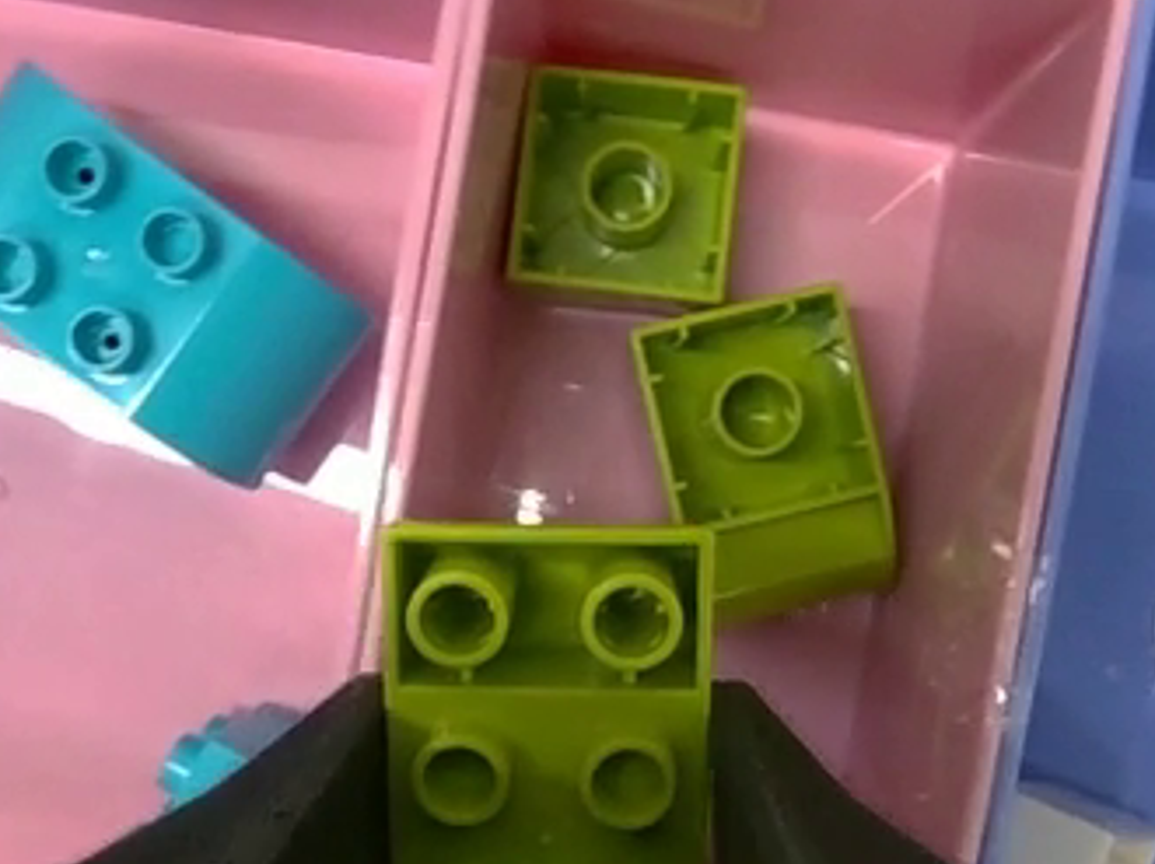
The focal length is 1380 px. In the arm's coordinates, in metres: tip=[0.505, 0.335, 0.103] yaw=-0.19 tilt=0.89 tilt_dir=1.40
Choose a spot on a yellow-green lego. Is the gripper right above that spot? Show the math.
Yellow-green lego: pixel (544, 648)
Going straight down, the gripper lands at: (547, 711)
Offset right in the picture ~ 0.001 m
Offset up in the picture ~ 0.007 m
Picture right, in the arm's axes = (cos(yaw), sin(yaw)) = (cos(-0.19), sin(-0.19)) = (0.982, -0.189)
Picture up, in the arm's axes = (-sin(yaw), cos(yaw)) = (0.189, 0.982)
Move = offset right * picture right + offset up * picture up = 0.001 * (0.982, -0.189) + 0.007 * (0.189, 0.982) = (0.002, 0.007) m
New position = tip + move = (0.505, 0.335) + (0.002, 0.007) = (0.507, 0.342) m
Length of the move = sqrt(0.002**2 + 0.007**2) = 0.007 m
Lined up (within 0.02 m)? 0.007 < 0.02, so yes
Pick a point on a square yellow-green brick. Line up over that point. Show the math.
Square yellow-green brick: pixel (628, 169)
Going straight down, the gripper lands at: (547, 711)
Offset right in the picture ~ 0.008 m
Offset up in the picture ~ 0.077 m
Picture right, in the arm's axes = (cos(yaw), sin(yaw)) = (cos(-0.19), sin(-0.19)) = (0.982, -0.189)
Picture up, in the arm's axes = (-sin(yaw), cos(yaw)) = (0.189, 0.982)
Move = offset right * picture right + offset up * picture up = 0.008 * (0.982, -0.189) + 0.077 * (0.189, 0.982) = (0.022, 0.074) m
New position = tip + move = (0.505, 0.335) + (0.022, 0.074) = (0.527, 0.409) m
Length of the move = sqrt(0.022**2 + 0.074**2) = 0.077 m
Lined up already (within 0.02 m)? 0.077 >= 0.02, so no
